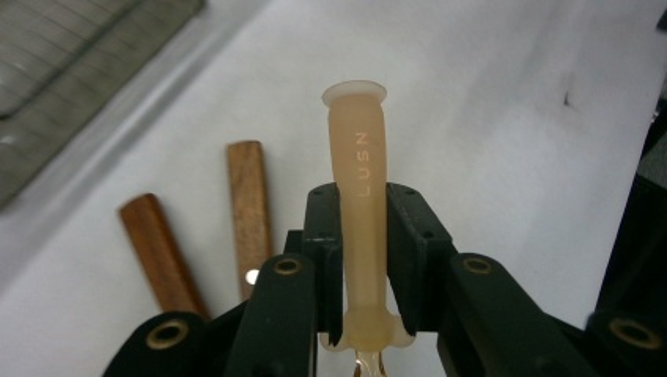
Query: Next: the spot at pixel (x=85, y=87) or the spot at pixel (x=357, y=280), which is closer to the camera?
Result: The spot at pixel (x=357, y=280)
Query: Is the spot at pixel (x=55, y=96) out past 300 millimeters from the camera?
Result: No
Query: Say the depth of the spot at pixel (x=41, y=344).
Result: 130 millimeters
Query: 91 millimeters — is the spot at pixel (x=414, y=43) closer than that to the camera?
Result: No
